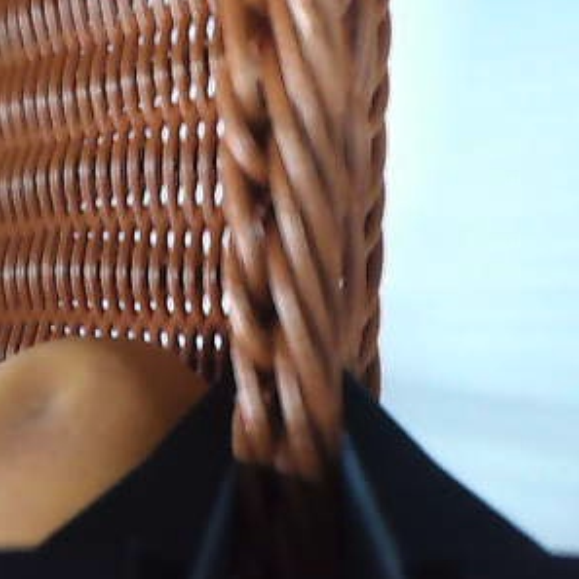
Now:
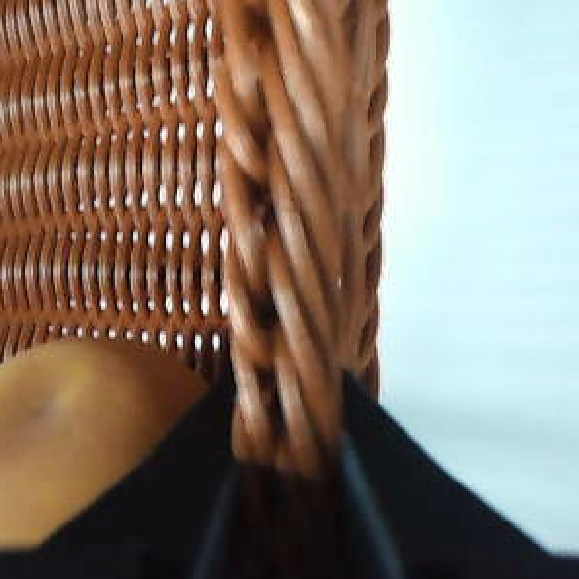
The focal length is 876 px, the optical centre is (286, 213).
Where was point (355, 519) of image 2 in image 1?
on the gripper
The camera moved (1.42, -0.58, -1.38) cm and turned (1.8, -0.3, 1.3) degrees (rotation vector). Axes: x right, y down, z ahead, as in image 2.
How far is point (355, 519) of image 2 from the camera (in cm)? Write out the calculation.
Match in image 1: it moves with the camera, so can't triangulate
Estimated depth: about 9.2 cm
